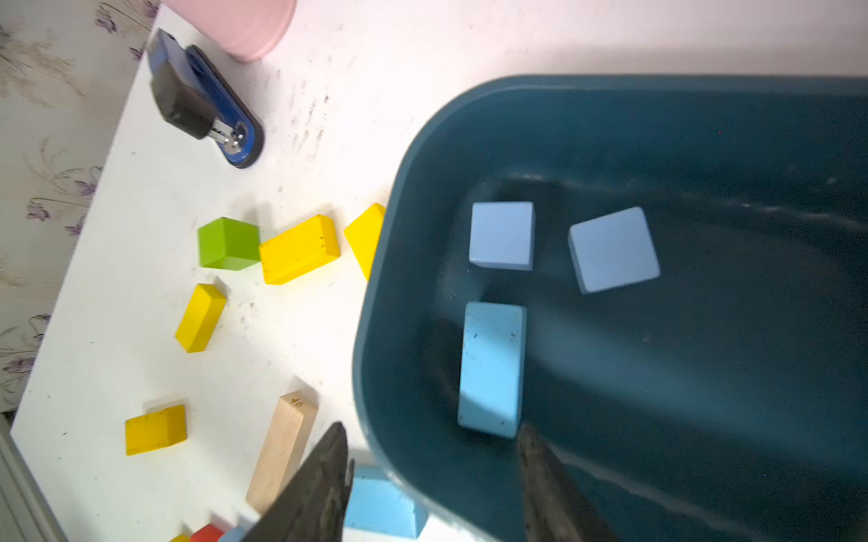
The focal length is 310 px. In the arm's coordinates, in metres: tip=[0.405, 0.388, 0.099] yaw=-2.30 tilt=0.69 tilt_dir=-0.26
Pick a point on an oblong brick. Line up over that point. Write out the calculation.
Oblong brick: at (492, 369)
Where the gripper would land: (478, 396)
Offset right in the picture ~ 0.008 m
Offset up in the picture ~ 0.012 m
Picture right, in the arm's axes = (cos(yaw), sin(yaw)) = (cos(-2.30), sin(-2.30)) = (-0.666, -0.746)
Picture up, in the arm's axes = (-sin(yaw), cos(yaw)) = (0.746, -0.666)
Move = offset right * picture right + offset up * picture up = 0.008 * (-0.666, -0.746) + 0.012 * (0.746, -0.666) = (0.004, -0.014) m
New position = tip + move = (0.405, 0.388) + (0.004, -0.014) = (0.409, 0.374) m
Distance to move = sqrt(0.004**2 + (-0.014)**2) = 0.015 m
Lined up to begin with (within 0.02 m)? 0.015 < 0.02, so yes
